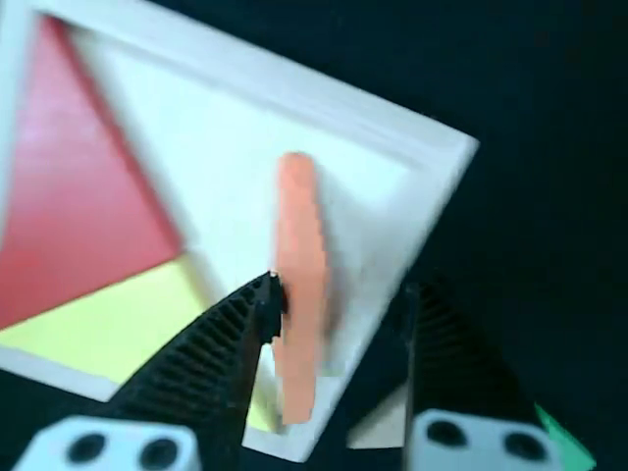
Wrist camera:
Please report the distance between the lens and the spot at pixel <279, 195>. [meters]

Around 0.127 m

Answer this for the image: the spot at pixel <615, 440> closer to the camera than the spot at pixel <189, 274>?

No

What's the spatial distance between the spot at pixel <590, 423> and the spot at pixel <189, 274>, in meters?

Around 0.152 m

